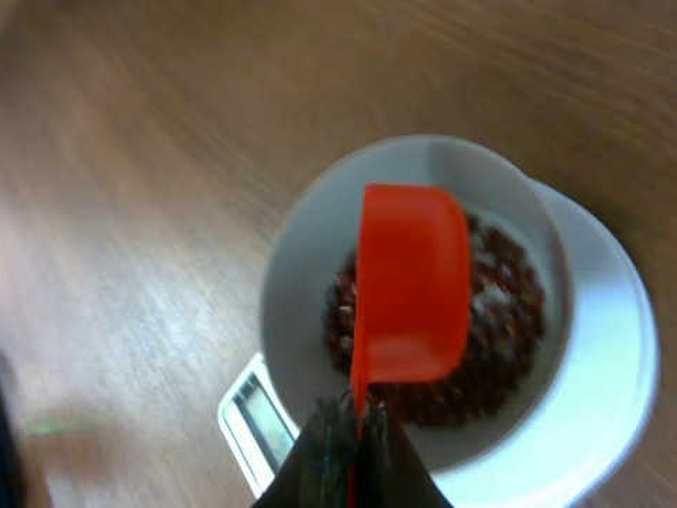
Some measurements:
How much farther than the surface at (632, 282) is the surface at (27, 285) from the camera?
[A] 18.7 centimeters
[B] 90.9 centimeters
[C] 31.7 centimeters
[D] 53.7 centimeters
[C] 31.7 centimeters

